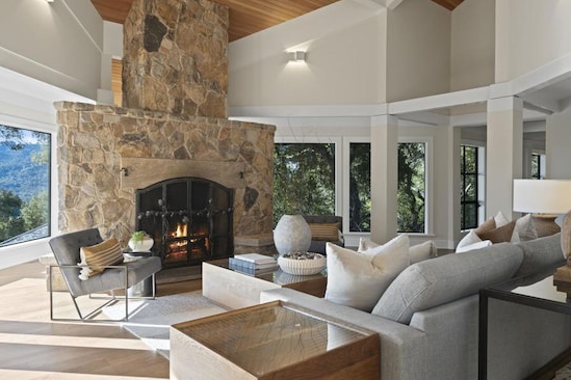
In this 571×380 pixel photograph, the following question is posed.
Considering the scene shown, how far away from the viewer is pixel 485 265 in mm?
2172

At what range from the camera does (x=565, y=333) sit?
8.82ft

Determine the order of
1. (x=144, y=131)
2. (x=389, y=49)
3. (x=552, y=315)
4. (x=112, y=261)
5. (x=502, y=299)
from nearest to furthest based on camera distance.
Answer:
(x=502, y=299) → (x=552, y=315) → (x=112, y=261) → (x=144, y=131) → (x=389, y=49)

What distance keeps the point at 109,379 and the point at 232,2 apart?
5.34 metres

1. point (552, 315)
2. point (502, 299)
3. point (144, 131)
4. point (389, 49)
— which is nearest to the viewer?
point (502, 299)

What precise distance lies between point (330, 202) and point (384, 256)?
632 centimetres

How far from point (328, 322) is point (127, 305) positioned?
2.64 m

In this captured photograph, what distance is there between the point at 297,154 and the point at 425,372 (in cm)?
688

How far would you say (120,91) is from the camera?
8305 millimetres

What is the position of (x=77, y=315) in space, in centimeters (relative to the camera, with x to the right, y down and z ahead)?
(-196, 118, 389)

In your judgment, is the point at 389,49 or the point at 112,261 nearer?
the point at 112,261

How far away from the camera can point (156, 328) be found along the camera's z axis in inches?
140

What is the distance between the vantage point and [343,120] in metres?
8.33

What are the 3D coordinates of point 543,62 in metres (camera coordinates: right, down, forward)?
(2.83, -1.40, 4.78)

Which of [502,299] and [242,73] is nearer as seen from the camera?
[502,299]

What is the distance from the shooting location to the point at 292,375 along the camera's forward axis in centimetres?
150

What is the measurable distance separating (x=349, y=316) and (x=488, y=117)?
4580mm

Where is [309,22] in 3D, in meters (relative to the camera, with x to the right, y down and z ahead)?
(0.38, -2.73, 6.93)

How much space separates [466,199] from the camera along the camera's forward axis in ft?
29.2

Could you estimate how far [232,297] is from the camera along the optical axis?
379cm

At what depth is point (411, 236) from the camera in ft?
27.9

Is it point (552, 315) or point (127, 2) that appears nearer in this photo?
point (552, 315)

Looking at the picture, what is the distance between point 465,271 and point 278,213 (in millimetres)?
6591
